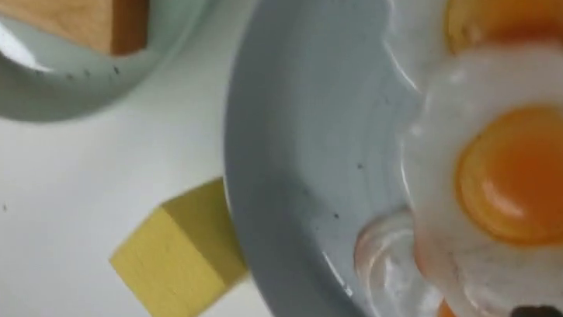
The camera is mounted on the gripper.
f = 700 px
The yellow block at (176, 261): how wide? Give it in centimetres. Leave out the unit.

4.2

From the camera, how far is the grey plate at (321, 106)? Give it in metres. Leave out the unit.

0.226

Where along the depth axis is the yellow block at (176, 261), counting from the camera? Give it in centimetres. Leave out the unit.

22.9

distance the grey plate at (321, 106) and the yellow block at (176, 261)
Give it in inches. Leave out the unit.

2.7

